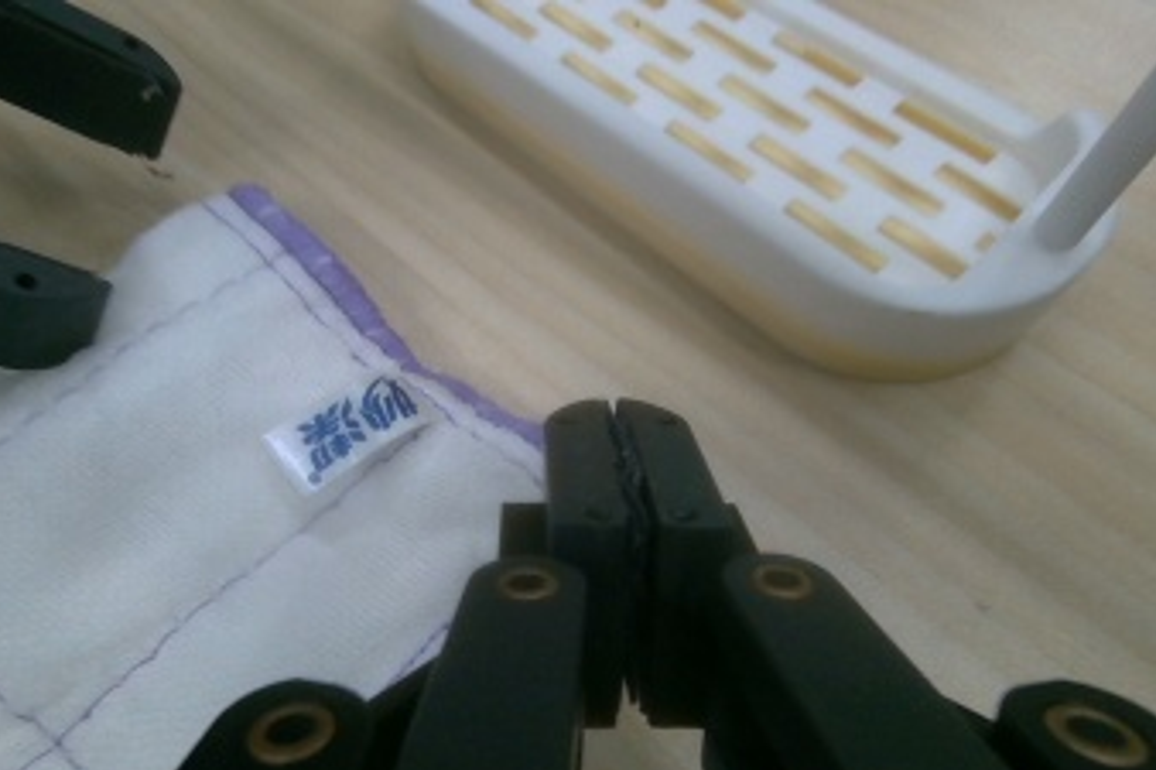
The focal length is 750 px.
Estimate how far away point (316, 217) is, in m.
0.170
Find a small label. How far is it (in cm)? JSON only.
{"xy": [343, 426], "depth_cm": 11.6}
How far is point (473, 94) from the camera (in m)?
0.168
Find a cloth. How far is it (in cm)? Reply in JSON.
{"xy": [73, 566], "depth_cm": 12.9}
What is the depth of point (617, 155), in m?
0.145
